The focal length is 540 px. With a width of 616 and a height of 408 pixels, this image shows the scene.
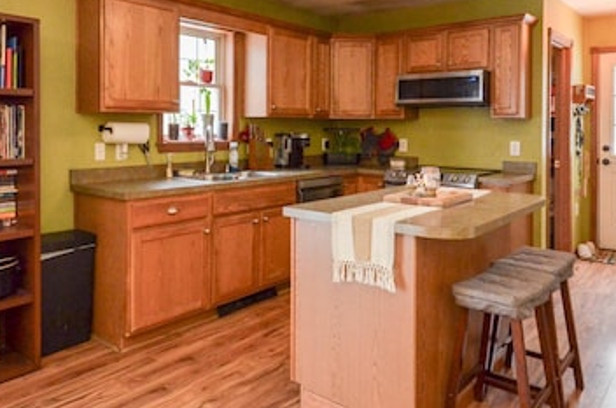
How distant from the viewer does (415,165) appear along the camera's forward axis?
17.1 feet

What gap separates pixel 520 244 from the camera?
12.3 feet

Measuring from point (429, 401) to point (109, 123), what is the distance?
8.12 ft

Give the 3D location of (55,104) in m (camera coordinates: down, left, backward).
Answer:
(-0.61, 1.55, -3.13)

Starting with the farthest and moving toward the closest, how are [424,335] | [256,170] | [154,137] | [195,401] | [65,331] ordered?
[256,170]
[154,137]
[65,331]
[195,401]
[424,335]

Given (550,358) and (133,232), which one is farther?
(133,232)

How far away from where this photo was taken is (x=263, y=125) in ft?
15.6

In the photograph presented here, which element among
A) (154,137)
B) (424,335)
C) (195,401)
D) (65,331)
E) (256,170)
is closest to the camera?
(424,335)

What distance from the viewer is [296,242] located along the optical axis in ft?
7.91

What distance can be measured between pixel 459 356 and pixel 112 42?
2514mm

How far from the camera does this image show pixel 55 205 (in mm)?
3183

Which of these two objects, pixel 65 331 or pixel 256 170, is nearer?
pixel 65 331

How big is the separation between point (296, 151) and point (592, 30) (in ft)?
10.9

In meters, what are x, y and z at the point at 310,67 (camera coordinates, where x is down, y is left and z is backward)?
(-1.23, -0.01, -4.77)

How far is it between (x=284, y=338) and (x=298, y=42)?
257 cm

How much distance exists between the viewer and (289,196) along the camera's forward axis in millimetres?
4047

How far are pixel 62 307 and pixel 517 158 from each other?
368cm

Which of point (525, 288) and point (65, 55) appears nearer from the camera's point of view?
point (525, 288)

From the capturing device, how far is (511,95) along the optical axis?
14.4ft

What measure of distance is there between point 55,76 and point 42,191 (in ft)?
2.32

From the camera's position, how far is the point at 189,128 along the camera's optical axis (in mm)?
4113

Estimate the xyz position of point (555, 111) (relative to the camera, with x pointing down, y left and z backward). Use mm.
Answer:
(-890, -2311, -5267)

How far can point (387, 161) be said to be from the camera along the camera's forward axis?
5.28 m
